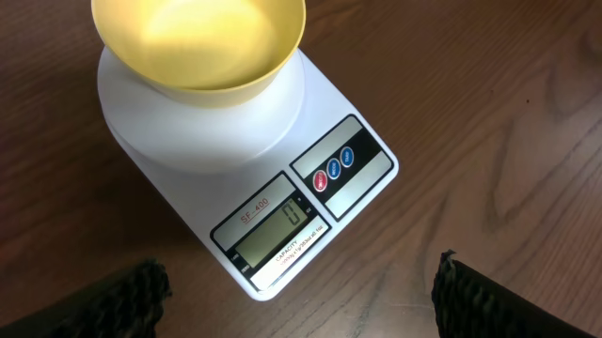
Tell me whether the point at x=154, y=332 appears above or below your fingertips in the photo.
In the photo, the point at x=154, y=332 is below the fingertips.
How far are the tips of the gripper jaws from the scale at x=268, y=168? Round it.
It measures 13 centimeters.
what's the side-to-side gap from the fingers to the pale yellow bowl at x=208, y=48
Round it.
7 centimeters to the left, roughly.
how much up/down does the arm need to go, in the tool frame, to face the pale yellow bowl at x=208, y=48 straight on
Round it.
Jog 5 centimeters up.
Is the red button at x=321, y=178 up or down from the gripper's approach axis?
Move down.
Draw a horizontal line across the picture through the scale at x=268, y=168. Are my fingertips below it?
Yes.
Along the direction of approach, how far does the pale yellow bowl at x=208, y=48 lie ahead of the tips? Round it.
16 centimeters in the pointing direction.
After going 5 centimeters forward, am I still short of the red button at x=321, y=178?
Yes
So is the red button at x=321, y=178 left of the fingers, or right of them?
Right, as far as I can tell.
